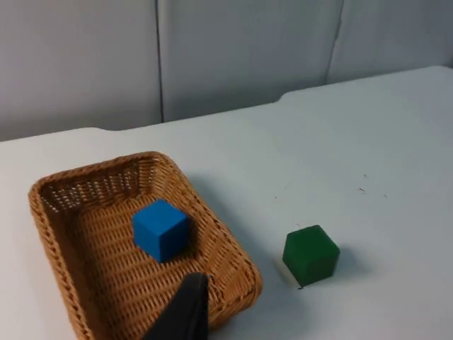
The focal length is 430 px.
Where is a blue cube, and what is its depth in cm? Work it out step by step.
Pixel: (161, 229)
Edge pixels: (136, 212), (185, 247)
Apparent size = sqrt((185 - 136)^2 + (247 - 212)^2) = 60 px
True size ≈ 8.0 cm
Distance = focal length * true size / apparent size = 430 * 8.0 / 60 = 57.3 cm
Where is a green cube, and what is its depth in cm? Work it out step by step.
Pixel: (311, 253)
Edge pixels: (298, 229), (320, 280)
Apparent size = sqrt((320 - 298)^2 + (280 - 229)^2) = 56 px
True size ≈ 7.0 cm
Distance = focal length * true size / apparent size = 430 * 7.0 / 56 = 53.8 cm
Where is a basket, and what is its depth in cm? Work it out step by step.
Pixel: (233, 248)
Edge pixels: (56, 279), (219, 220)
Apparent size = sqrt((219 - 56)^2 + (279 - 220)^2) = 173 px
True size ≈ 19.6 cm
Distance = focal length * true size / apparent size = 430 * 19.6 / 173 = 48.7 cm
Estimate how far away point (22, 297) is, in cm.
51.8
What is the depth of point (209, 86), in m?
0.913
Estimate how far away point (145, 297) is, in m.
0.518
